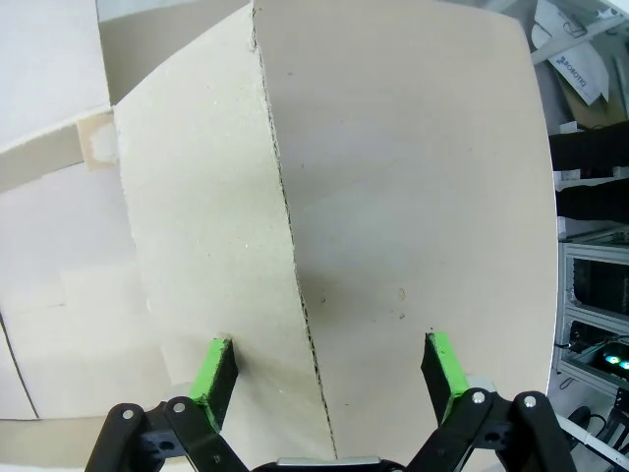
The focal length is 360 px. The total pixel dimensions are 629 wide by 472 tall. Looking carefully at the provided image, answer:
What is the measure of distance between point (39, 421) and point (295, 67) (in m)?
0.457

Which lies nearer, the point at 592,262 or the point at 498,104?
the point at 498,104

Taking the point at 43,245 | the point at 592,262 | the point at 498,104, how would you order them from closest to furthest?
the point at 43,245, the point at 498,104, the point at 592,262

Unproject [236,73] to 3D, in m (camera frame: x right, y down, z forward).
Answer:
(-0.026, -0.053, 0.102)

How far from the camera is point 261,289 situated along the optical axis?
0.385 feet

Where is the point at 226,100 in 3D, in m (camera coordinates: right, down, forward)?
(-0.030, -0.046, 0.107)

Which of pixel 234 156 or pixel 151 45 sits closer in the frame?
pixel 234 156

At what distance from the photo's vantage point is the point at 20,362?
0.869 feet

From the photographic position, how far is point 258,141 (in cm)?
10.3

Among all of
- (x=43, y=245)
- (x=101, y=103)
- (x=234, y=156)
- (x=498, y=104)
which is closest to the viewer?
(x=234, y=156)

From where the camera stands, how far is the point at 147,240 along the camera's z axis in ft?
0.536

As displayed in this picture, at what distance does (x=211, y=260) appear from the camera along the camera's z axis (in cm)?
13.1

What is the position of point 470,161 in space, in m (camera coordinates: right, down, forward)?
(0.153, -0.083, 0.335)

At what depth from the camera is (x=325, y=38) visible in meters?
0.298

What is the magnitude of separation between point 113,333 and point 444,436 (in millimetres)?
304

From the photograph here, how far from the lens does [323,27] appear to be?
29.6cm

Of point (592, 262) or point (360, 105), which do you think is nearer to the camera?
point (360, 105)

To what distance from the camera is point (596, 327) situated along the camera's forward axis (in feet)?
4.216

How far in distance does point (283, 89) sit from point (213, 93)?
204mm

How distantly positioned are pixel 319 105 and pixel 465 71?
167 millimetres

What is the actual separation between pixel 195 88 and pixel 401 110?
9.66 inches

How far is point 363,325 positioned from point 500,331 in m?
0.169

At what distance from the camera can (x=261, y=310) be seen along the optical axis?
4.71 inches
